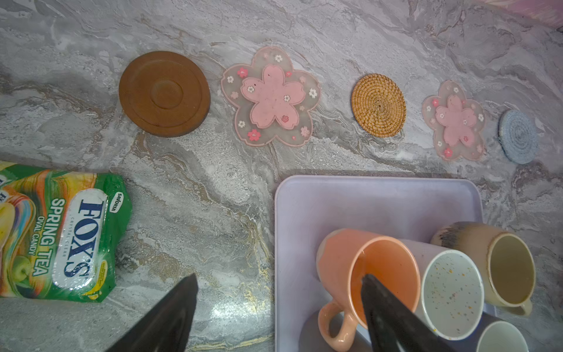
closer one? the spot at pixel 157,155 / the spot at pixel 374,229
the spot at pixel 157,155
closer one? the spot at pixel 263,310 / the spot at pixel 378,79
the spot at pixel 263,310
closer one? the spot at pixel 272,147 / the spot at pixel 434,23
the spot at pixel 272,147
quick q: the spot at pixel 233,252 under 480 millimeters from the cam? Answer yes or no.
yes
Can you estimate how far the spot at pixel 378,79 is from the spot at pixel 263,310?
~389 millimeters
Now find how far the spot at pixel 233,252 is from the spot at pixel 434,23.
~560 millimeters
